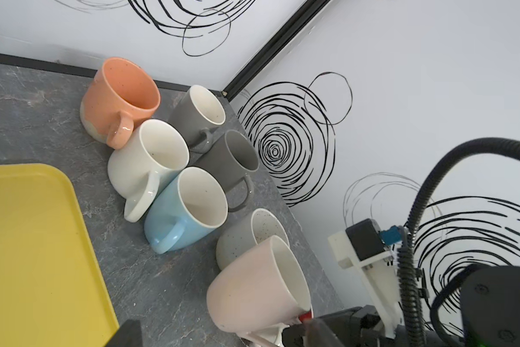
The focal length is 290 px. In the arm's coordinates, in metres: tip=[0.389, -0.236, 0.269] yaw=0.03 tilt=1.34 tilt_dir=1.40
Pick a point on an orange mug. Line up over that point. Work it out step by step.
Orange mug: pixel (110, 94)
Going straight down, the gripper lands: below the image
Error right in the image ≈ -0.046 m
Error up in the image ≈ 0.300 m
Image right, in the arm's axes = (cos(yaw), sin(yaw)) = (cos(0.03), sin(0.03)) = (1.000, 0.030)
Image up, in the arm's axes = (-sin(yaw), cos(yaw)) = (-0.030, 1.000)
Move = error right × image right + error up × image up = -0.046 × (1.000, 0.030) + 0.300 × (-0.030, 1.000) = (-0.055, 0.299) m
New position = tip + move = (0.389, -0.236) + (-0.055, 0.299) = (0.334, 0.063) m
Distance to move = √((-0.055)² + 0.299²) = 0.304 m
Already lined up (within 0.02 m)? 0.304 ≥ 0.02, so no
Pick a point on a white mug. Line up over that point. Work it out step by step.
White mug: pixel (153, 156)
Going straight down, the gripper lands: below the image
Error right in the image ≈ 0.039 m
Error up in the image ≈ 0.270 m
Image right, in the arm's axes = (cos(yaw), sin(yaw)) = (cos(0.03), sin(0.03)) = (1.000, 0.030)
Image up, in the arm's axes = (-sin(yaw), cos(yaw)) = (-0.030, 1.000)
Move = error right × image right + error up × image up = 0.039 × (1.000, 0.030) + 0.270 × (-0.030, 1.000) = (0.031, 0.271) m
New position = tip + move = (0.389, -0.236) + (0.031, 0.271) = (0.420, 0.035) m
Distance to move = √(0.031² + 0.271²) = 0.273 m
Already lined up (within 0.02 m)? 0.273 ≥ 0.02, so no
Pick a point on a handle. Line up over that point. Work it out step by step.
Handle: pixel (138, 203)
Going straight down, the gripper lands: below the image
Error right in the image ≈ 0.039 m
Error up in the image ≈ 0.200 m
Image right, in the arm's axes = (cos(yaw), sin(yaw)) = (cos(0.03), sin(0.03)) = (1.000, 0.030)
Image up, in the arm's axes = (-sin(yaw), cos(yaw)) = (-0.030, 1.000)
Move = error right × image right + error up × image up = 0.039 × (1.000, 0.030) + 0.200 × (-0.030, 1.000) = (0.033, 0.201) m
New position = tip + move = (0.389, -0.236) + (0.033, 0.201) = (0.422, -0.035) m
Distance to move = √(0.033² + 0.201²) = 0.204 m
Already lined up (within 0.02 m)? 0.204 ≥ 0.02, so no
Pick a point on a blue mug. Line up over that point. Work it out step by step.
Blue mug: pixel (190, 192)
Going straight down, the gripper lands: below the image
Error right in the image ≈ 0.094 m
Error up in the image ≈ 0.226 m
Image right, in the arm's axes = (cos(yaw), sin(yaw)) = (cos(0.03), sin(0.03)) = (1.000, 0.030)
Image up, in the arm's axes = (-sin(yaw), cos(yaw)) = (-0.030, 1.000)
Move = error right × image right + error up × image up = 0.094 × (1.000, 0.030) + 0.226 × (-0.030, 1.000) = (0.087, 0.229) m
New position = tip + move = (0.389, -0.236) + (0.087, 0.229) = (0.476, -0.007) m
Distance to move = √(0.087² + 0.229²) = 0.245 m
Already lined up (within 0.02 m)? 0.245 ≥ 0.02, so no
